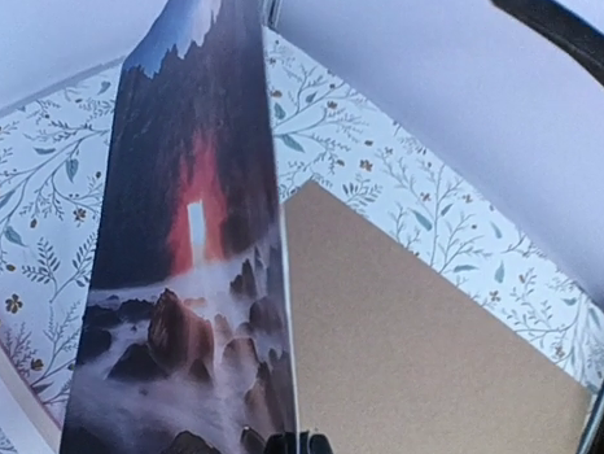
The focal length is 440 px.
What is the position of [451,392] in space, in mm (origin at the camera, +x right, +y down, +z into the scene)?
(137, 151, 369)

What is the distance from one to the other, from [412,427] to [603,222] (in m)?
0.365

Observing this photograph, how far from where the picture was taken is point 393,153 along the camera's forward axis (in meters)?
0.532

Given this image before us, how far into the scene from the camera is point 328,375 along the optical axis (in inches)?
13.93

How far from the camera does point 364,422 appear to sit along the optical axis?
338 millimetres

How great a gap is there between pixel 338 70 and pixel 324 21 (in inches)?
3.58

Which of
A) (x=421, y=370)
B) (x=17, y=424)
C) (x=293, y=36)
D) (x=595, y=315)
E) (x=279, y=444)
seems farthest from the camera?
(x=293, y=36)

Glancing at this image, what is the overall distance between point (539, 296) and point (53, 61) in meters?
0.648

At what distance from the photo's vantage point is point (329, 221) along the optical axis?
445mm

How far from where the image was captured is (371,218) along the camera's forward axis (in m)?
0.465

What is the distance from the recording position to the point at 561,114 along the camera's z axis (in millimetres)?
456

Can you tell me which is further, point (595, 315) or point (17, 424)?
point (595, 315)

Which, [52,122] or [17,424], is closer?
[17,424]

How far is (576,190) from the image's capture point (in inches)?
19.10

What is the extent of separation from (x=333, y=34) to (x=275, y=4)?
0.410ft

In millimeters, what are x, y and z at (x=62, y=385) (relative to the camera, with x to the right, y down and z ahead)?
(-188, 125, 298)

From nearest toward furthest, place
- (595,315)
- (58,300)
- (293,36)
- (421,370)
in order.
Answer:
(58,300), (421,370), (595,315), (293,36)

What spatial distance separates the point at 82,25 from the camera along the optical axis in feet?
1.496

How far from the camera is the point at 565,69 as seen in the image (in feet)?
1.393

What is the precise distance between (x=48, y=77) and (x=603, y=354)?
0.763 metres

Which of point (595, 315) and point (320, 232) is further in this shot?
point (595, 315)

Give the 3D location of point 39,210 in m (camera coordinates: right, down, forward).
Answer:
(-0.254, -0.016, 0.377)

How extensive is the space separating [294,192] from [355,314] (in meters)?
0.145
